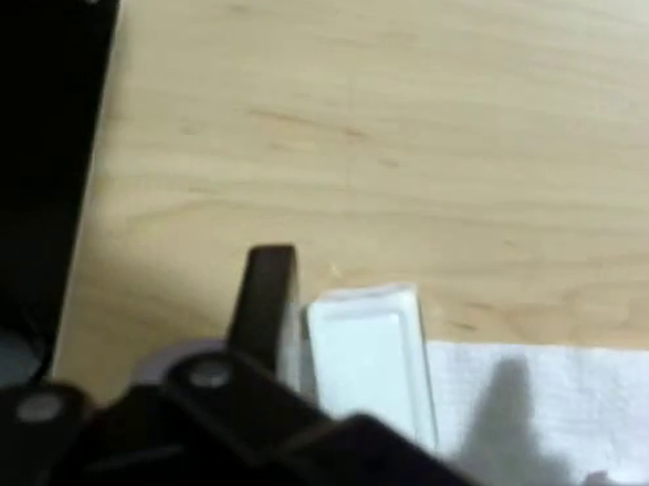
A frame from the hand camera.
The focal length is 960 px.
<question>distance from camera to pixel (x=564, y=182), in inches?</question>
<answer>Around 11.0 in</answer>
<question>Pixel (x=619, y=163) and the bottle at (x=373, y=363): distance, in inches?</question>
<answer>Around 3.7 in</answer>
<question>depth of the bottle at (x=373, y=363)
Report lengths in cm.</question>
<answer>Around 27.1 cm</answer>
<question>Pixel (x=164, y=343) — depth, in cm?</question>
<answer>Around 30.3 cm</answer>
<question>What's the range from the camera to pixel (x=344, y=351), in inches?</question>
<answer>Around 10.7 in</answer>
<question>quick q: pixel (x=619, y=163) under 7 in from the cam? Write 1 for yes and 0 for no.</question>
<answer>0</answer>
